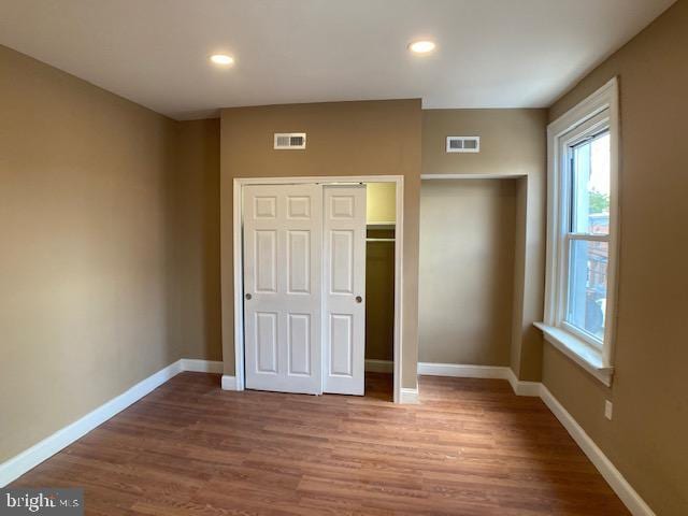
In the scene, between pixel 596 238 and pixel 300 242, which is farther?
pixel 300 242

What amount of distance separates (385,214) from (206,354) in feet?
7.99

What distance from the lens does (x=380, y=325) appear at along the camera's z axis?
4.03 meters

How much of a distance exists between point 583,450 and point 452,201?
2.33 meters

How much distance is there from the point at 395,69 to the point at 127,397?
3.44 metres

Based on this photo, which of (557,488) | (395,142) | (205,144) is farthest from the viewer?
(205,144)

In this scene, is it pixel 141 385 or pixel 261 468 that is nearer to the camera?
pixel 261 468

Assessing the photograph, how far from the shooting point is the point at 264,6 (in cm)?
183

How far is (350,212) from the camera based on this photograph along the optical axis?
3344 mm

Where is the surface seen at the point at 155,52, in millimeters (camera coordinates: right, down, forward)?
(-1178, -1285, 2303)

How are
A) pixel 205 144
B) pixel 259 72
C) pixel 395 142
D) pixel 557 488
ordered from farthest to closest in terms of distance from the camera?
1. pixel 205 144
2. pixel 395 142
3. pixel 259 72
4. pixel 557 488

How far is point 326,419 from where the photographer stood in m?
3.01

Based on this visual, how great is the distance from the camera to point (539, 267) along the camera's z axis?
3.38 m

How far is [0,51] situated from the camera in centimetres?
218

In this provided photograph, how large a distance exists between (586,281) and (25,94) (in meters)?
4.11

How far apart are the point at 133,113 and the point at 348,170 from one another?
196 centimetres

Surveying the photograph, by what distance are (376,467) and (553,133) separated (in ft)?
9.92

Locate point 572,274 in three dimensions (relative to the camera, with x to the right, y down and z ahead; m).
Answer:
(1.92, 0.14, 3.10)

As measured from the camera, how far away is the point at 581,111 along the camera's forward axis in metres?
2.68

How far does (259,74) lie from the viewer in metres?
2.63

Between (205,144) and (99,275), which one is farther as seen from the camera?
(205,144)

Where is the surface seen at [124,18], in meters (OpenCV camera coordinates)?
(-1.15, -1.25, 1.93)

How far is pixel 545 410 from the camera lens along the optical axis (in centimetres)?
319
